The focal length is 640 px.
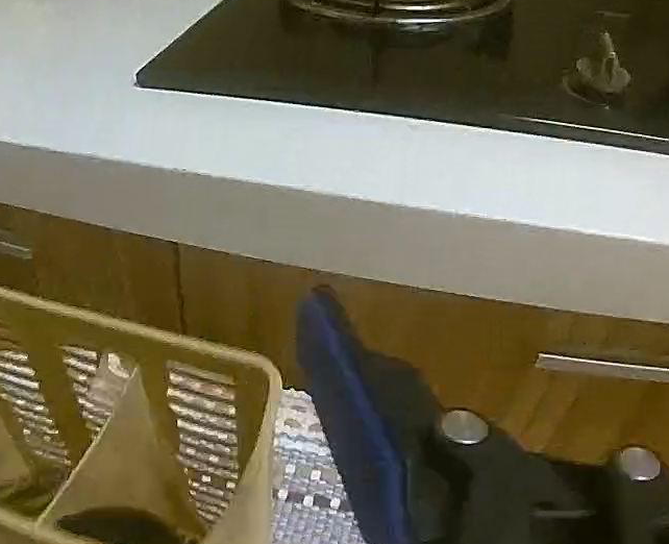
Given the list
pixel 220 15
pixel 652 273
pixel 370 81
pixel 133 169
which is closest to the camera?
pixel 652 273

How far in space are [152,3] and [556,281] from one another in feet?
1.43

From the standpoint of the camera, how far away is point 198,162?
0.33 meters

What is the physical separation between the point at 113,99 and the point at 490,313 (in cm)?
26.6

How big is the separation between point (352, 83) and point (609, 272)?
0.20 metres

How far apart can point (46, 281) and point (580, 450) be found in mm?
401

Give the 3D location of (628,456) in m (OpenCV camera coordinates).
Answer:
(0.045, 0.028, 0.085)

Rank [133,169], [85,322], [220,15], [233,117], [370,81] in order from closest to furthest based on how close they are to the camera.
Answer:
[85,322] → [133,169] → [233,117] → [370,81] → [220,15]

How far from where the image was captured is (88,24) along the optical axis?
493 mm

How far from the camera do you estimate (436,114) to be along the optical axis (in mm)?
372

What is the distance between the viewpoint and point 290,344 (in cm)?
40.6

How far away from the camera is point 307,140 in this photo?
34.9 centimetres

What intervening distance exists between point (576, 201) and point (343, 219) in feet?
0.40

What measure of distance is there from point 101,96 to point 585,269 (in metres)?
0.31

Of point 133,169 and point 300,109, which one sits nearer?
point 133,169

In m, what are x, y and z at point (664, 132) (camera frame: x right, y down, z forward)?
(0.210, -0.071, 0.355)

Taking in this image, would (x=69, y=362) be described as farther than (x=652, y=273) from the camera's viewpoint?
No

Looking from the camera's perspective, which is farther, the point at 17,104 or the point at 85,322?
the point at 17,104

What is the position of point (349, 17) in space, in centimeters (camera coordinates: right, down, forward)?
(1.8, -19.8, 48.2)

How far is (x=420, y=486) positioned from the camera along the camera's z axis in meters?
0.08

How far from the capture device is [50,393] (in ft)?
0.74

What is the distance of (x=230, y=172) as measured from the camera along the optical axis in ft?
1.05

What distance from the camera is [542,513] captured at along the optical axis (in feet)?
0.26
